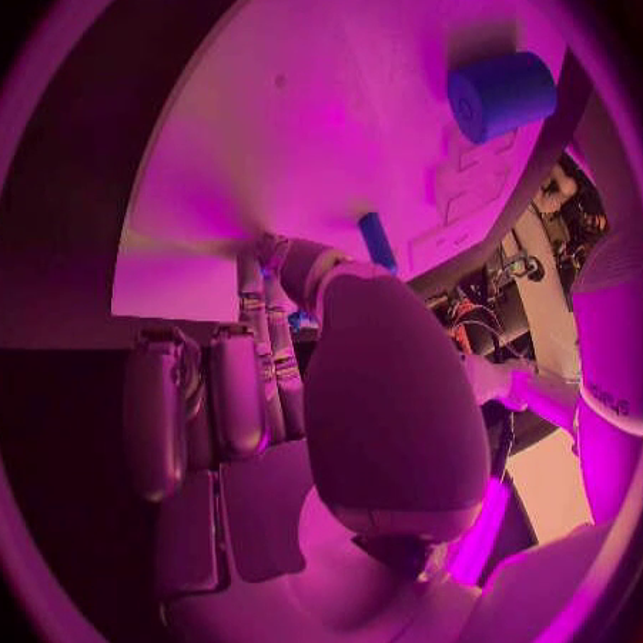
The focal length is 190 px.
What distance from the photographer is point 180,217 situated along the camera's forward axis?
0.270 feet

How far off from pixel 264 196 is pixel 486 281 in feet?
2.48

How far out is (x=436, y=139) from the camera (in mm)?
90

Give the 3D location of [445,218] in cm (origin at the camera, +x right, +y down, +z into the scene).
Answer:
(11.2, -7.5, 14.3)

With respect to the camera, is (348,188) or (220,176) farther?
(348,188)

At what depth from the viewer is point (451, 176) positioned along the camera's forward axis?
11.2 cm

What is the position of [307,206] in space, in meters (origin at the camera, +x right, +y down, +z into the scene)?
(-0.009, -0.061, 0.117)

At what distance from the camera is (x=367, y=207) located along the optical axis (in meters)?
0.14

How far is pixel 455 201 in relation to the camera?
0.12 metres

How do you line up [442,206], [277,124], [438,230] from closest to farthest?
[277,124], [442,206], [438,230]

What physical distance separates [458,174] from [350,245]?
0.11 meters

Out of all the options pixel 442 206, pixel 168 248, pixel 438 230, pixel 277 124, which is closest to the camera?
pixel 277 124

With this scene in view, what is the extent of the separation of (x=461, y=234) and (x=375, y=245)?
0.19m

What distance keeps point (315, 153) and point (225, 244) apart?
0.246 feet

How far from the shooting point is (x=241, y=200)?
0.09 m

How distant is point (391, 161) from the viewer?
4.02 inches

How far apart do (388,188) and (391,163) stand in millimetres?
21

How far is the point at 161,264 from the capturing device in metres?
0.10

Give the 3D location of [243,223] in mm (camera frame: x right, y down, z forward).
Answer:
(-49, -50, 108)

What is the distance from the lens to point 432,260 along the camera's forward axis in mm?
280

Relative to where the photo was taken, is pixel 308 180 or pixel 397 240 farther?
pixel 397 240

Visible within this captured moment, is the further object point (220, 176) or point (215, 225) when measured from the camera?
point (215, 225)

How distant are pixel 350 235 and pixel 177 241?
13.5 cm
